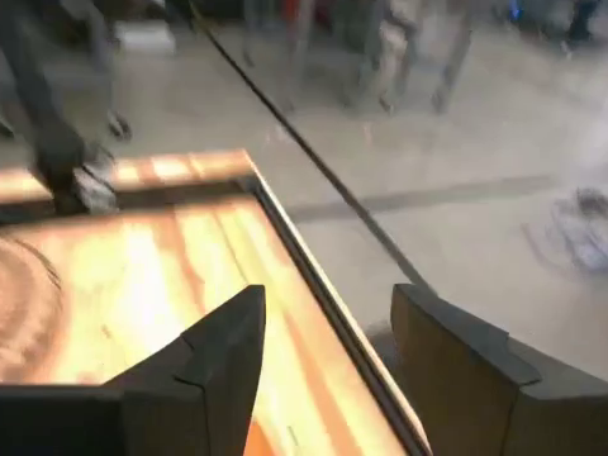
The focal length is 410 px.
Question: From this vantage point, how far off is the spot at 337,76? Answer in m.
Answer: 3.59 m.

Question: Compare the spot at 370,308 with the spot at 578,269: which one is closer to the camera?
Answer: Closer: the spot at 370,308

Question: What distance is the spot at 580,329 from the camera at? Answer in m.
Answer: It's about 1.90 m away.

Question: The spot at 199,126: more than 4 m from the lens or not? Reply YES or NO.
Answer: NO

Question: Report the depth value at the spot at 454,196. Answer in m.
Answer: Roughly 2.53 m.

Question: Find the depth of the spot at 392,108. Answer in m.
Answer: About 3.34 m from the camera.

